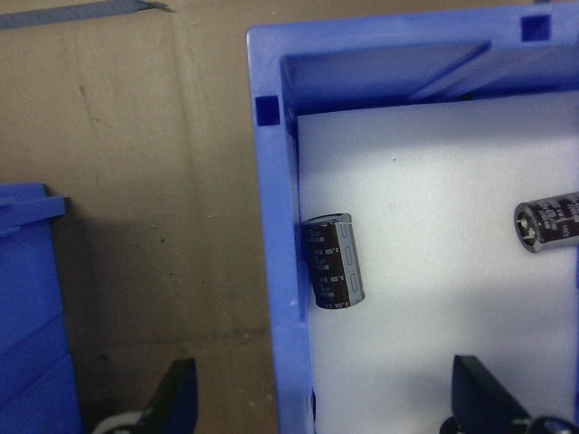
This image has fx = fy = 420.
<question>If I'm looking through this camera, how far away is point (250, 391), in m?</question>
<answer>Around 0.31 m.</answer>
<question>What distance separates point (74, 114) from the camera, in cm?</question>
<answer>About 28 cm.</answer>
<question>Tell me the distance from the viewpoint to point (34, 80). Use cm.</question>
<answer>It's roughly 28 cm from the lens.</answer>
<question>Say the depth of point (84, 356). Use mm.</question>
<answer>310 mm from the camera.</answer>
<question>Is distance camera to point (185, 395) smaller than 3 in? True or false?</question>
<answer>False.</answer>
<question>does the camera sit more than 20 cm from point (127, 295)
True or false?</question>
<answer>True.</answer>
